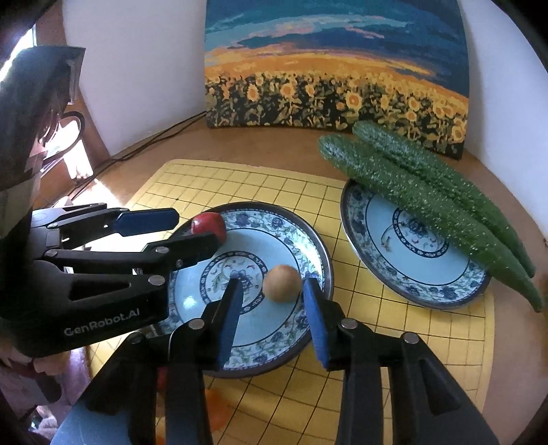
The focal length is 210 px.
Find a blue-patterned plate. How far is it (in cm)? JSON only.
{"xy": [417, 263], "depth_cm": 14.7}
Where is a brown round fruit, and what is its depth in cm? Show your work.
Position in the image: (282, 283)
Edge pixels: (282, 264), (282, 301)
Size in the image = 301 - 264 = 37 px
Physical size ~ 2.5 cm
Distance from the camera = focal length * physical size / size in the image = 210 * 2.5 / 37 = 14.2 cm
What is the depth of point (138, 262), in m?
0.08
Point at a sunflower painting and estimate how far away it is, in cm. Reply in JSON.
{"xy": [312, 64], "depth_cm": 25.9}
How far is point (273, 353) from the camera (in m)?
0.12
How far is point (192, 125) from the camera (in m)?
0.40
